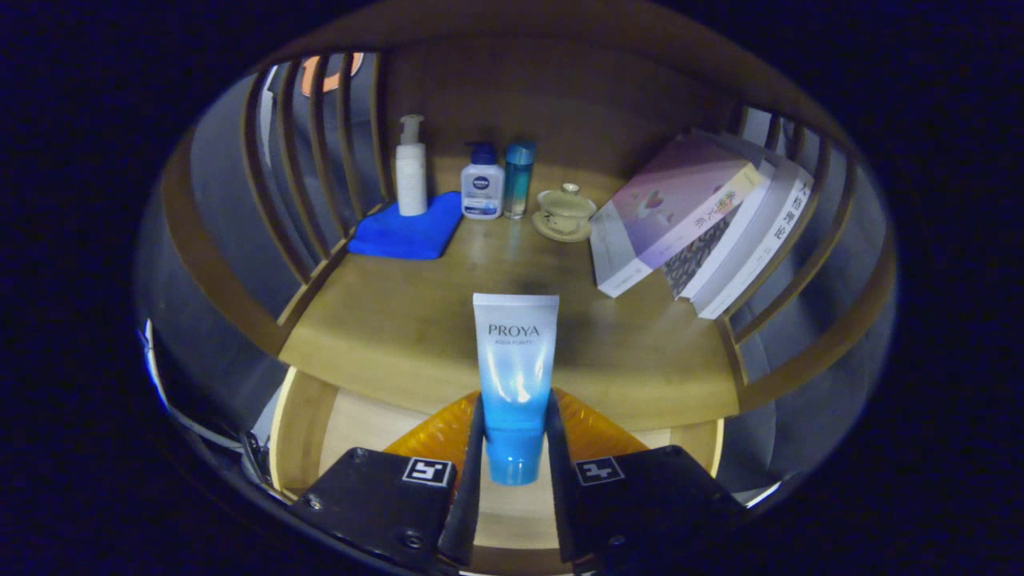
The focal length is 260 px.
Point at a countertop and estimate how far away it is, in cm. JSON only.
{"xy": [399, 320], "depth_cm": 23.3}
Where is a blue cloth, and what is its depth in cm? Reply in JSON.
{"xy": [403, 233], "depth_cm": 29.0}
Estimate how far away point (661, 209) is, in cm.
22.8
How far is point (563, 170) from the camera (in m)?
0.327
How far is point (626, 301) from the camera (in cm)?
28.0
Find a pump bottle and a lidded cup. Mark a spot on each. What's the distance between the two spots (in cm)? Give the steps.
Pump bottle: at (411, 166), depth ≈ 29.0 cm
Lidded cup: at (565, 211), depth ≈ 30.6 cm
Difference across the image ≈ 22.1 cm
Depth difference = 30.6 - 29.0 = 1.6 cm
Straight-line distance = √(difference across the image² + depth difference²) = √(22.1² + 1.6²) = 22.2 cm
